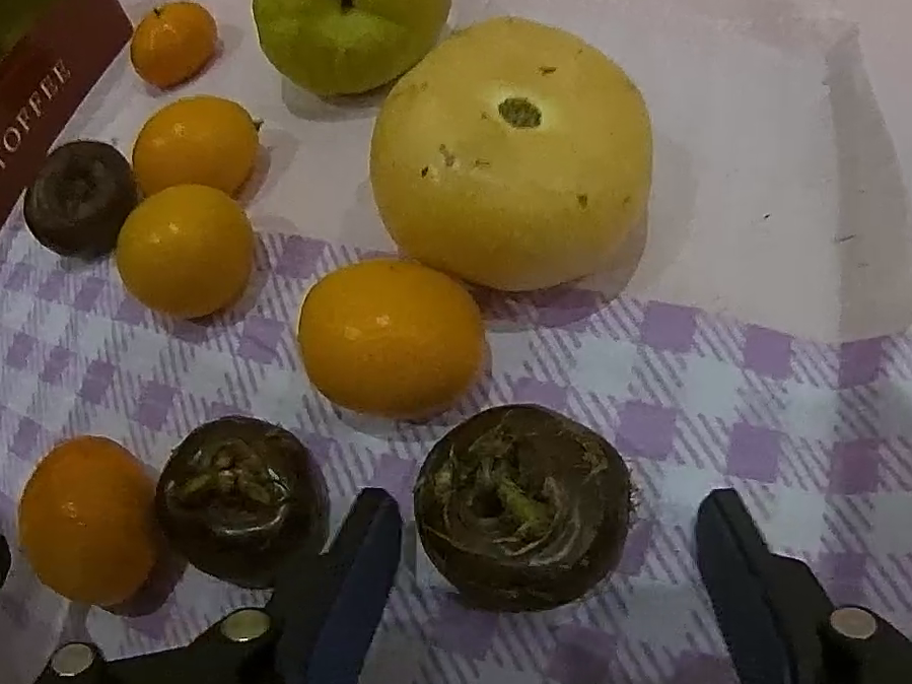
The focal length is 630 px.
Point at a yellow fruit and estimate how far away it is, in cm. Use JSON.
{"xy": [514, 144], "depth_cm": 12.2}
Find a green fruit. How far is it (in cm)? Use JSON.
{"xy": [351, 2], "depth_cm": 16.4}
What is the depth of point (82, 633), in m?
0.120
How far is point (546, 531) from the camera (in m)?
0.108
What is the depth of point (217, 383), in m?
0.150
